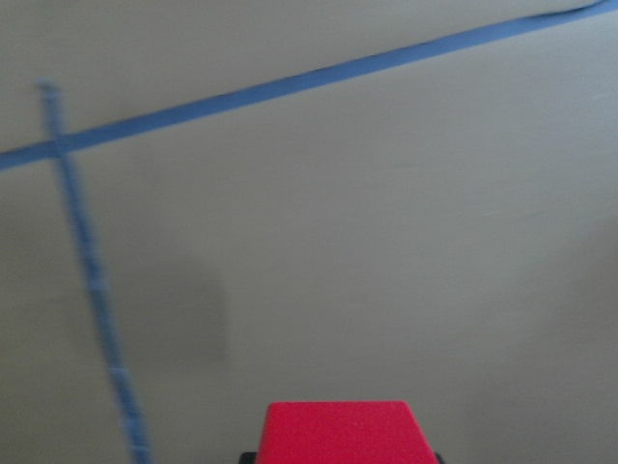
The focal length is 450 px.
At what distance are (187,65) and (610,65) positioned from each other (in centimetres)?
26.0

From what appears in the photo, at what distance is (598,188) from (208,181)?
0.794ft

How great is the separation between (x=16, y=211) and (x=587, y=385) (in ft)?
1.183

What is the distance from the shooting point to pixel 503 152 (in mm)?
275

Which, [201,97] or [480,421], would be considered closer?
[201,97]

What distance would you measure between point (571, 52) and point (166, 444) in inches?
13.44

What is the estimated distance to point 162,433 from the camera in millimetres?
262

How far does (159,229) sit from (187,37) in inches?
4.37

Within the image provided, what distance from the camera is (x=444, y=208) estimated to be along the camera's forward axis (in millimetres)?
273

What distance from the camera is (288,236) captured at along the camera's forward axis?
10.41 inches

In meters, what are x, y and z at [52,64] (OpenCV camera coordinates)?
(-0.143, -0.095, 0.249)

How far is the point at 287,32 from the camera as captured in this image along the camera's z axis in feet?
0.854

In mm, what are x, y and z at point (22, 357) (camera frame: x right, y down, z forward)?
(-163, 70, 253)

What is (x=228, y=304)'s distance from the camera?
0.263 metres

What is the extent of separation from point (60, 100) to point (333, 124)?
155 mm

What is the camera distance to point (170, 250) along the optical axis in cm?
25.9

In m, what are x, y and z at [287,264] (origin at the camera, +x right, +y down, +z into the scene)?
(-0.013, 0.018, 0.265)

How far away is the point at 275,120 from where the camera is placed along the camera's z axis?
26.1 centimetres

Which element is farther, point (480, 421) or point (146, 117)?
point (480, 421)

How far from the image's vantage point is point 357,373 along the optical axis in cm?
27.1

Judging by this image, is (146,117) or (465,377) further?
(465,377)
